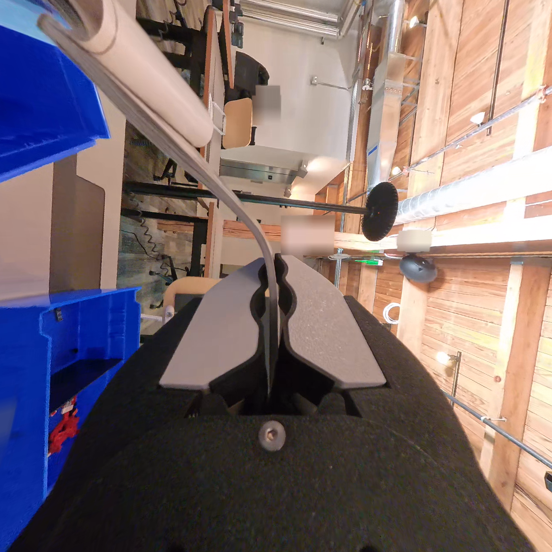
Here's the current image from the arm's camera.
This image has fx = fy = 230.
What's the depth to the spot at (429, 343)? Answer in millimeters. Around 3023 mm.
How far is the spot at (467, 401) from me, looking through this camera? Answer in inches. Approximately 97.0 in.
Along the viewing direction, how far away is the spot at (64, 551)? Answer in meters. The spot at (64, 551) sits about 0.036 m away.
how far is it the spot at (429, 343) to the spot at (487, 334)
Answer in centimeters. My estimate is 76.5 cm.
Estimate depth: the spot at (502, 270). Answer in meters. Depth: 2.232 m.
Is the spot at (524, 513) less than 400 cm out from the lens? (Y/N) Y.
